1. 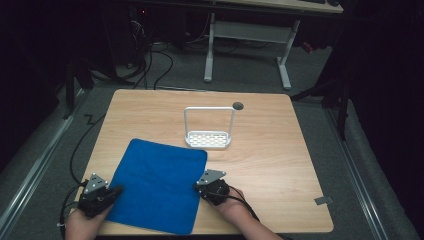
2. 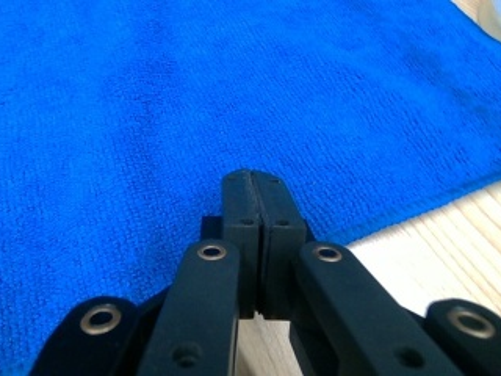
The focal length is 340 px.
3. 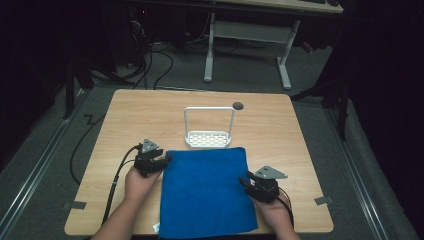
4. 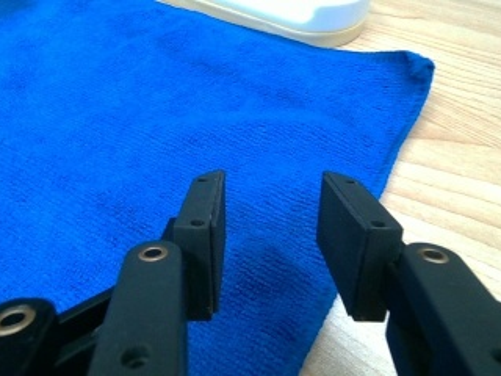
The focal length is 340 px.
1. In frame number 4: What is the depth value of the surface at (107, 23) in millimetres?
223
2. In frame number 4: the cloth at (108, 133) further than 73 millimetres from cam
yes
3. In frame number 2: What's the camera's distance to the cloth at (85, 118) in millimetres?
121
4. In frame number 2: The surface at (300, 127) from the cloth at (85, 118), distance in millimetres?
80
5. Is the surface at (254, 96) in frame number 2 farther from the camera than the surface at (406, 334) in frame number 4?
yes
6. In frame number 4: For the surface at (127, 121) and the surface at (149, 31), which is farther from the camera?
surface at (149, 31)
